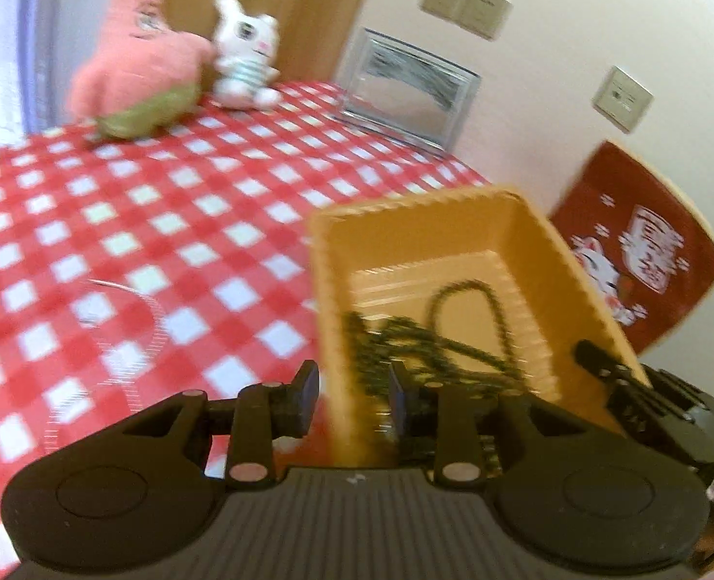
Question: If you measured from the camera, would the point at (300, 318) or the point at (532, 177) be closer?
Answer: point at (300, 318)

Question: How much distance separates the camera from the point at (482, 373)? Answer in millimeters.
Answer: 270

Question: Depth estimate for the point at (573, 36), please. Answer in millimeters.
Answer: 420

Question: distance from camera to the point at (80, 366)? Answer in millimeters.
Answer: 195

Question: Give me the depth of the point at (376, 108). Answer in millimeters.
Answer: 574

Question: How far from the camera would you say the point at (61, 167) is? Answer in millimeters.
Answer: 300

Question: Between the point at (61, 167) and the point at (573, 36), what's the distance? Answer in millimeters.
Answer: 782

